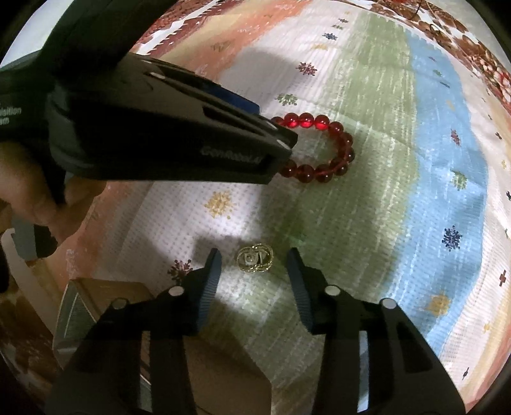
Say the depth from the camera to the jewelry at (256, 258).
about 12.9 centimeters
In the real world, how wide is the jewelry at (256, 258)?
about 2.5 centimeters
